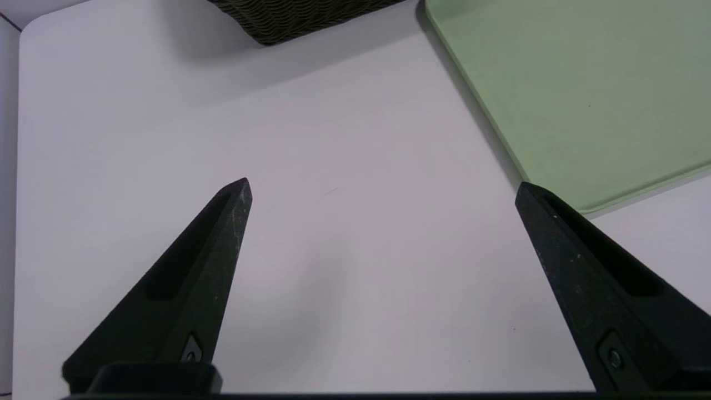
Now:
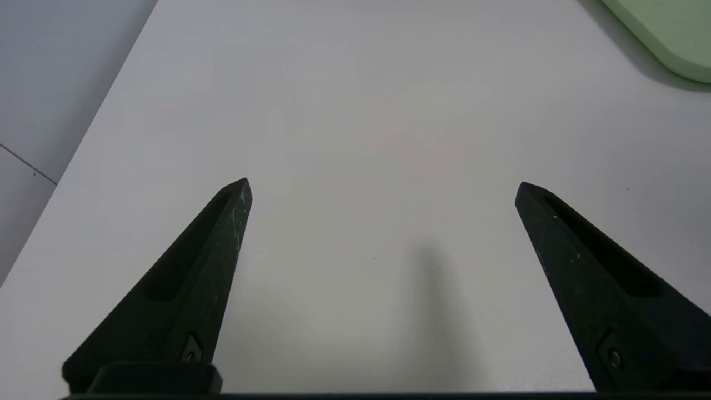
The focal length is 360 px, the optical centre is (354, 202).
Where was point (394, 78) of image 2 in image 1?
[315, 220]
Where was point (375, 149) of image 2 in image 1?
[316, 313]
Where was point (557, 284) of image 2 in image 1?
on the gripper
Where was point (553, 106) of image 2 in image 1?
[453, 244]
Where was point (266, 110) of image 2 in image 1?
hidden
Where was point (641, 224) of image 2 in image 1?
[521, 359]
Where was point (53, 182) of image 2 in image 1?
[0, 394]
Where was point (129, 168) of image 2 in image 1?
hidden
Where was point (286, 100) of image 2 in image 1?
hidden
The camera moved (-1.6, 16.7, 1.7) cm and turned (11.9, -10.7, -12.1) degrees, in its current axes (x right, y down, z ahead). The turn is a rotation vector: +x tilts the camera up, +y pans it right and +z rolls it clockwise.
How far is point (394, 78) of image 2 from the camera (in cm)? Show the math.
In image 1: (315, 220)
Lens distortion: small
With the camera's turn undone = (315, 220) rotated by (-11.9, 10.7, 12.1) degrees = (371, 295)
Shift in y = 295 - 78 = 217 px
Pixels from centre = 295 - 202 = 93 px
Depth = (focal length · move down - pixels from centre · move ahead) / shift = (360 · 16.7 - 93 · 1.7) / 217 = (6012 - 158.1) / 217 = 5853.9 / 217 = 27.0 cm
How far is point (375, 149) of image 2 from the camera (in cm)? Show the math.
In image 1: (316, 313)
Lens distortion: small
With the camera's turn undone = (316, 313) rotated by (-11.9, 10.7, 12.1) degrees = (350, 396)
Shift in y = 396 - 149 = 247 px
Pixels from centre = 396 - 202 = 194 px
Depth = (focal length · move down - pixels from centre · move ahead) / shift = (360 · 16.7 - 194 · 1.7) / 247 = (6012 - 329.8) / 247 = 5682.2 / 247 = 23.0 cm
